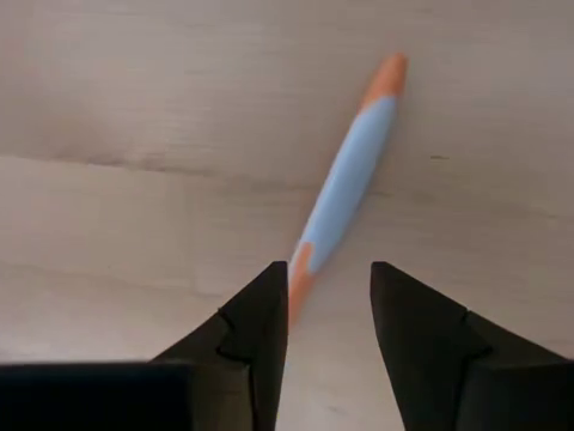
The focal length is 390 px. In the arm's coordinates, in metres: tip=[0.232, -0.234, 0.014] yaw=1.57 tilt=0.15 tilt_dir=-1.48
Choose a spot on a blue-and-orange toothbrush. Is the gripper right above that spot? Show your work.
Blue-and-orange toothbrush: at (348, 168)
Spot straight below the gripper: (339, 239)
Offset right in the image ≈ 0.002 m
Offset up in the image ≈ 0.025 m
Image right, in the arm's axes = (cos(yaw), sin(yaw)) = (cos(1.57), sin(1.57)) = (0.001, 1.000)
Image up, in the arm's axes = (-sin(yaw), cos(yaw)) = (-1.000, 0.001)
Move = offset right × image right + offset up × image up = 0.002 × (0.001, 1.000) + 0.025 × (-1.000, 0.001) = (-0.025, 0.002) m
Goal = tip + move = (0.232, -0.234) + (-0.025, 0.002) = (0.207, -0.232) m
Length of the move = √((-0.025)² + 0.002²) = 0.025 m
Lined up (within 0.02 m)? 0.025 ≥ 0.02, so no
